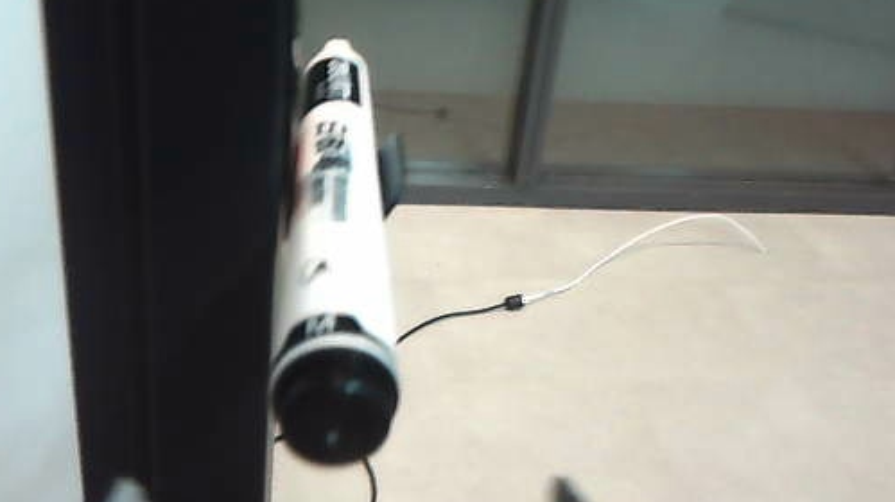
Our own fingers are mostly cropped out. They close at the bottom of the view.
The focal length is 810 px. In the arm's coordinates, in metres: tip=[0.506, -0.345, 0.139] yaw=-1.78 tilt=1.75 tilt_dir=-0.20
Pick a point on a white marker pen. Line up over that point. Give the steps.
White marker pen: pixel (336, 266)
Spot straight below the gripper: (344, 490)
Offset right in the image ≈ -0.005 m
Offset up in the image ≈ 0.022 m
Image right, in the arm's axes = (cos(yaw), sin(yaw)) = (cos(-1.78), sin(-1.78)) = (-0.208, -0.978)
Image up, in the arm's axes = (-sin(yaw), cos(yaw)) = (0.978, -0.208)
Move = offset right × image right + offset up × image up = -0.005 × (-0.208, -0.978) + 0.022 × (0.978, -0.208) = (0.023, 0.000) m
New position = tip + move = (0.506, -0.345) + (0.023, 0.000) = (0.529, -0.345) m
Length of the move = √(0.023² + 0.000²) = 0.023 m
Lined up to begin with (within 0.02 m)? 0.023 ≥ 0.02, so no
